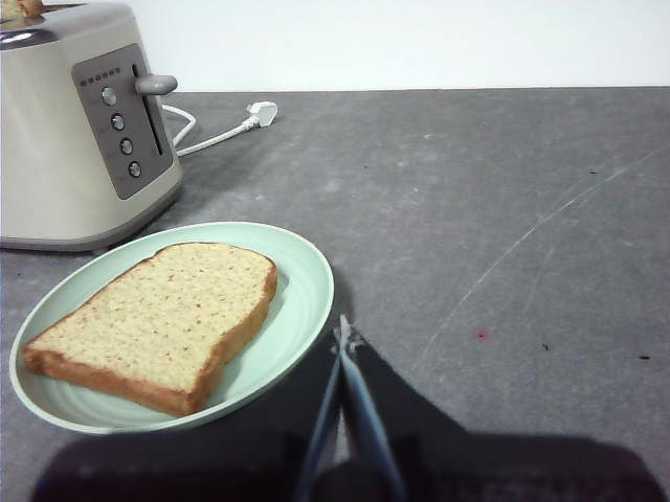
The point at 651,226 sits 375 mm from the camera.
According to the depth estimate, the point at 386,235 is 401 mm from the camera.
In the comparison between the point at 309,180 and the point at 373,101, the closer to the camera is the point at 309,180.
